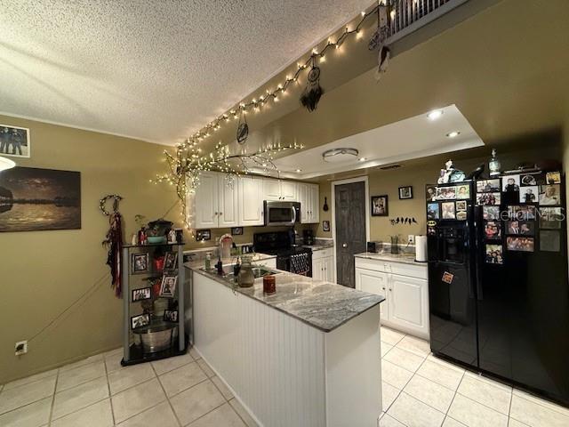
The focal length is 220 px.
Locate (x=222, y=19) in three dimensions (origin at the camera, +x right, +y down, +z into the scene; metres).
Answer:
(-0.31, -0.97, 1.11)

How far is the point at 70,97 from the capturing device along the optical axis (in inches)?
71.8

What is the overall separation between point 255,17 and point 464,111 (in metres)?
1.50

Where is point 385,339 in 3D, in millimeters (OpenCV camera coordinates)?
(1246, 1553, 2762)

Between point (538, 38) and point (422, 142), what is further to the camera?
point (422, 142)

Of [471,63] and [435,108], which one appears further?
[435,108]

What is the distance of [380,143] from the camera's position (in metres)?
2.48

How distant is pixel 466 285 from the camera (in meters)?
2.18

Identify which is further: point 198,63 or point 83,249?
point 83,249

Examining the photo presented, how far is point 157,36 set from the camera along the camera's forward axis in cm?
121

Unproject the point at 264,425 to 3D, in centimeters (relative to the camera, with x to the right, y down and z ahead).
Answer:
(-14, 145, 153)

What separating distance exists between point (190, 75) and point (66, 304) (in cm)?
262

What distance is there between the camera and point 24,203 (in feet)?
7.01

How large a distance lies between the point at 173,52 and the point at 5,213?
225cm

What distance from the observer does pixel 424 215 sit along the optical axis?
323cm

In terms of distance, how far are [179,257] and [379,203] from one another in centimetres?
312

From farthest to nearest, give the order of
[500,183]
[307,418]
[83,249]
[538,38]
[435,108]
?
[83,249]
[500,183]
[435,108]
[307,418]
[538,38]

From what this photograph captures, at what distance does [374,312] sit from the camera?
1.50 m

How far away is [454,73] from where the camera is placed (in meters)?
1.13

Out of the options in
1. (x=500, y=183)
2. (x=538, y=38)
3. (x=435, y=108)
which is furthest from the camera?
(x=500, y=183)

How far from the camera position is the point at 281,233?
14.1 feet

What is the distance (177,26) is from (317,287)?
1848 millimetres

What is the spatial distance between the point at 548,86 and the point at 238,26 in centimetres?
172
